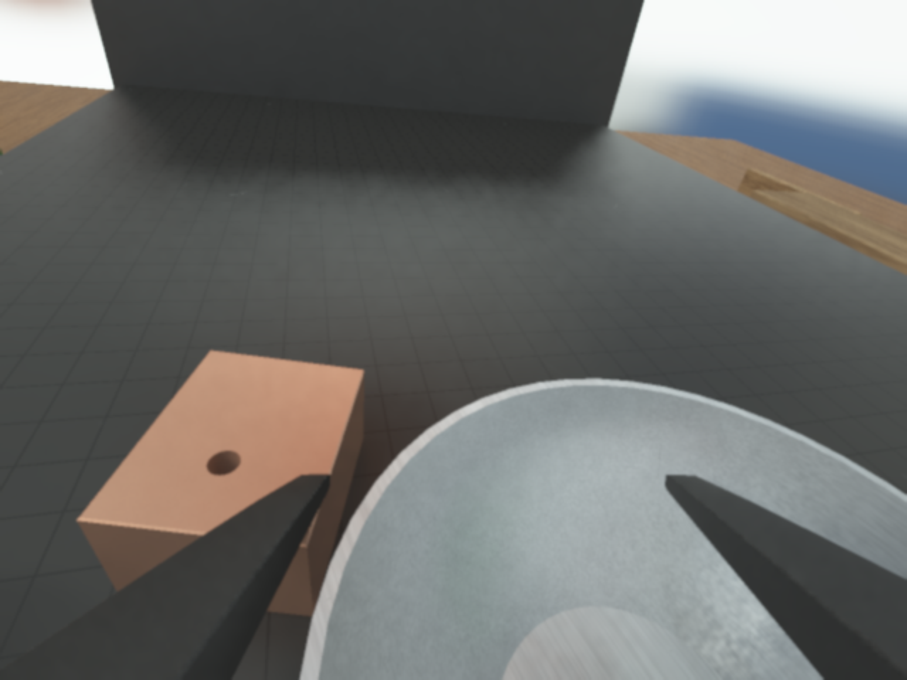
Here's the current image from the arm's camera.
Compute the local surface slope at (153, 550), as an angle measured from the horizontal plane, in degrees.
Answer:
90
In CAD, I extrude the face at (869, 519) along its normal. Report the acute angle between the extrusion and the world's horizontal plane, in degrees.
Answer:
18
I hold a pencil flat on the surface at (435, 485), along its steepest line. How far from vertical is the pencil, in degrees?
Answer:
21
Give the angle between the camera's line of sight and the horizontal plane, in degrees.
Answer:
35
